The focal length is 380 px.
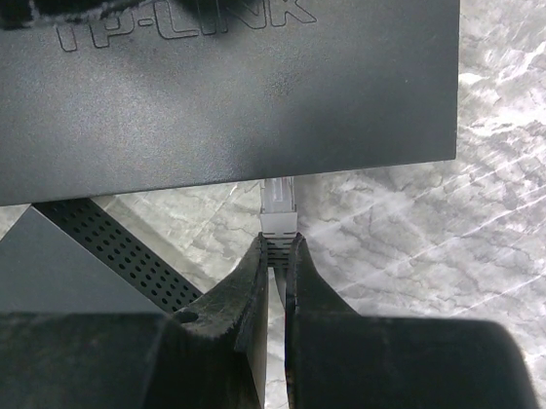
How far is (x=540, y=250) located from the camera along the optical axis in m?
0.152

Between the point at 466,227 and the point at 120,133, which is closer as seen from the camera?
the point at 120,133

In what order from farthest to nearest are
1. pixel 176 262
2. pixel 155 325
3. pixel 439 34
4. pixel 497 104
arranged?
pixel 176 262, pixel 497 104, pixel 439 34, pixel 155 325

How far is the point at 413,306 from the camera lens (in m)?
0.163

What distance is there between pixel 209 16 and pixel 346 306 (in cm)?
8.6

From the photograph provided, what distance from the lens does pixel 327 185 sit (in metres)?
0.147

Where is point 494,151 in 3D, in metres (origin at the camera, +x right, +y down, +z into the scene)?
(0.084, -0.020, 0.140)

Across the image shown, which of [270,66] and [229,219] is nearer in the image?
[270,66]

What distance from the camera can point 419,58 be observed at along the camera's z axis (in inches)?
4.32

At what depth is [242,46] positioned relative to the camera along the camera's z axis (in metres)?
0.110

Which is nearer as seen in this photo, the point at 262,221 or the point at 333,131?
the point at 333,131

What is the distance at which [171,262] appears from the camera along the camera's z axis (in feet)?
0.530

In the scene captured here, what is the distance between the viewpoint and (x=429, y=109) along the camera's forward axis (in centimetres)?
11.4

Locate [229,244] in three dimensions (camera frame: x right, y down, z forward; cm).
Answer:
(-1.7, 1.6, 15.8)

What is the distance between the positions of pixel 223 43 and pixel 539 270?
0.153 m

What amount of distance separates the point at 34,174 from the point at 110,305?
5.1 cm

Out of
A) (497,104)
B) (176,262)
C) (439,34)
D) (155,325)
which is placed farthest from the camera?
(176,262)

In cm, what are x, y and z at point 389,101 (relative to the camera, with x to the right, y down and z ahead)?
(3.5, -3.1, 11.4)

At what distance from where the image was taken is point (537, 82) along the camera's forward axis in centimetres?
13.1

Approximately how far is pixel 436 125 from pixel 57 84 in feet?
0.379

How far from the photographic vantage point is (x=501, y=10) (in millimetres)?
124

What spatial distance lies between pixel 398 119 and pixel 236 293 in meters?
0.071

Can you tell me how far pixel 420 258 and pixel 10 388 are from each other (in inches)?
5.86
